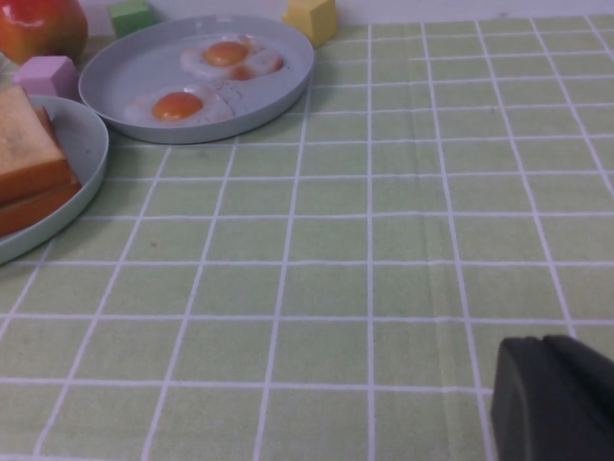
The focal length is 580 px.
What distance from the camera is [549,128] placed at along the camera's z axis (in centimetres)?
39.9

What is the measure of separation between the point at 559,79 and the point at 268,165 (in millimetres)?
233

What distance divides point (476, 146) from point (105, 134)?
0.825ft

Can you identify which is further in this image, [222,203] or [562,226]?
[222,203]

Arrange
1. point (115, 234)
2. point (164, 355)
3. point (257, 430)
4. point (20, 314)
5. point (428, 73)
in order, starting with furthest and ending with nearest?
1. point (428, 73)
2. point (115, 234)
3. point (20, 314)
4. point (164, 355)
5. point (257, 430)

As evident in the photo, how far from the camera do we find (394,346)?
11.02 inches

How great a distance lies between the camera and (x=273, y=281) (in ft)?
1.04

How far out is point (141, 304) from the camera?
0.31 m

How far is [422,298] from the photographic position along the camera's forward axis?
30.0 cm

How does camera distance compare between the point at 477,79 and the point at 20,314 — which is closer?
the point at 20,314

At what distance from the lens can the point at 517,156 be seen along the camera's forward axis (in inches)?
14.98

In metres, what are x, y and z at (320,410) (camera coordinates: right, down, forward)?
(0.006, 0.080, 0.258)

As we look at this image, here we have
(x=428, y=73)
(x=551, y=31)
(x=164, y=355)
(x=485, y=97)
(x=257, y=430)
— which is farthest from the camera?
(x=551, y=31)

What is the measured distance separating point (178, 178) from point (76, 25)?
0.20m

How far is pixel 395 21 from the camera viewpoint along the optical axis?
53.8 centimetres

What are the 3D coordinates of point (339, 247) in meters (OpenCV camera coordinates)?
(0.019, 0.010, 0.332)

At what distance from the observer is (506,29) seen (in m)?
0.51

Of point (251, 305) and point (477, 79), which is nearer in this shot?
point (251, 305)

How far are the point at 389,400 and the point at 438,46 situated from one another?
343 mm

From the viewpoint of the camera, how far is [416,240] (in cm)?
33.1

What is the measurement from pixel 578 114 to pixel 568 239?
129mm

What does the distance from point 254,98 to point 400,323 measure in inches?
9.22

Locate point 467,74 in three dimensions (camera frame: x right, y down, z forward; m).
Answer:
(0.127, -0.123, 0.461)
